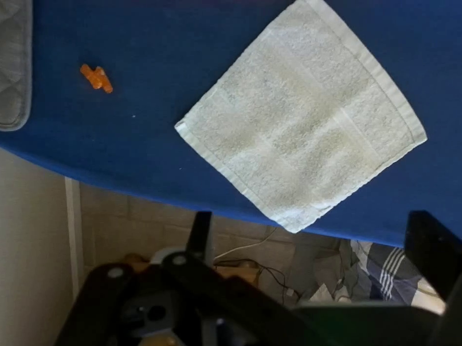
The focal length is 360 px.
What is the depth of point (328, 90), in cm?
43.4
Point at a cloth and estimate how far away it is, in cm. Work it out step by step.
Location: (302, 117)
Endpoints: (231, 182), (374, 58)
Size in the image = sqrt((374 - 231)**2 + (182 - 58)**2) = 189 px
True size ~ 23.2 cm
Depth = focal length * true size / size in the image = 360 * 23.2 / 189 = 44.2 cm
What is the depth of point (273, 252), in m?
1.580
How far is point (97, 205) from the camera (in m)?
1.566
